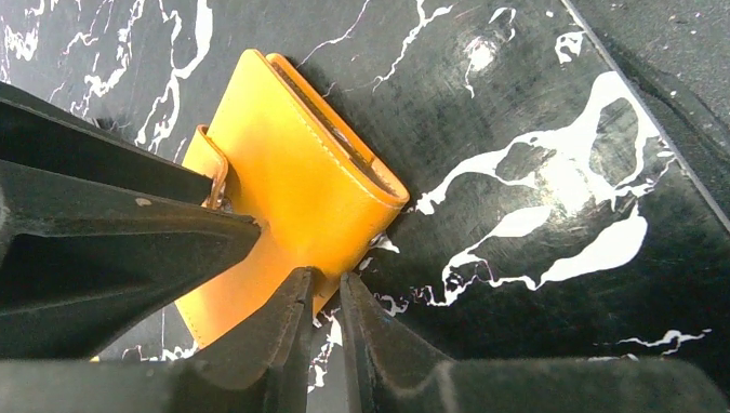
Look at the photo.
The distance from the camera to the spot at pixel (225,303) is 0.172 m.
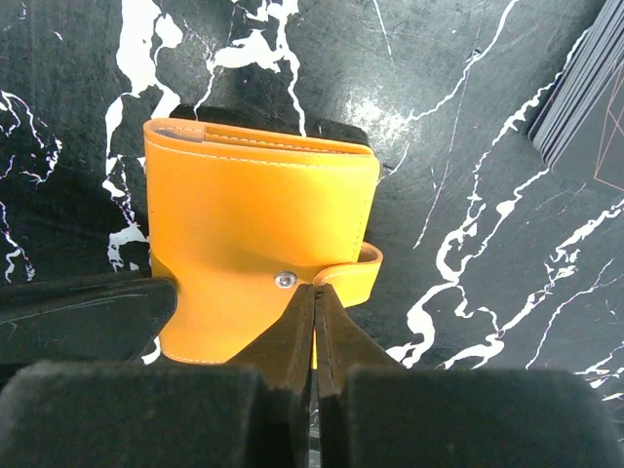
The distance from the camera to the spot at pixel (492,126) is 0.146 m.
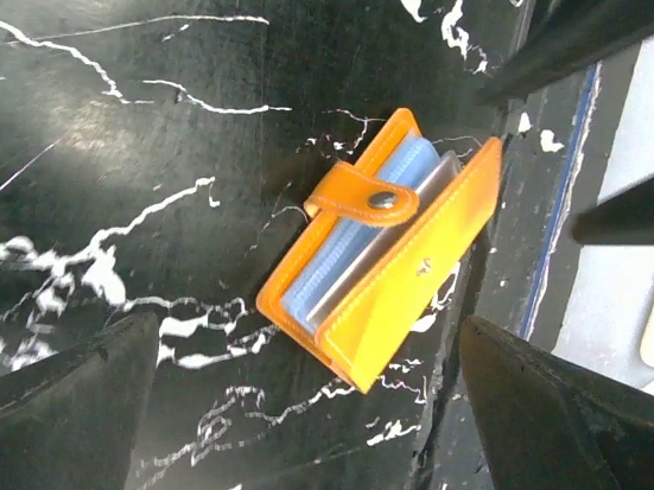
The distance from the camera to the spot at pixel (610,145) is 0.365 m.
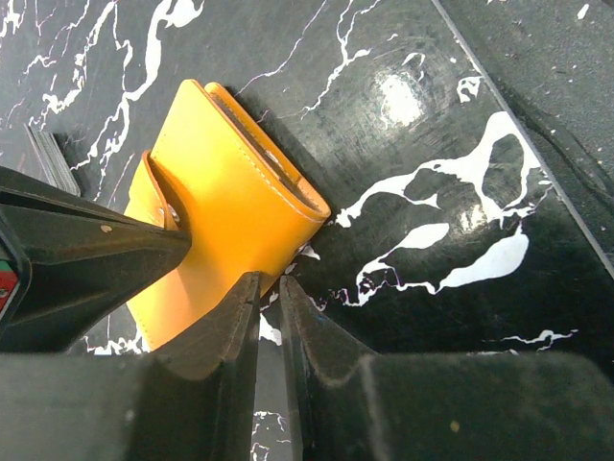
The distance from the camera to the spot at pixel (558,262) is 0.108 m.
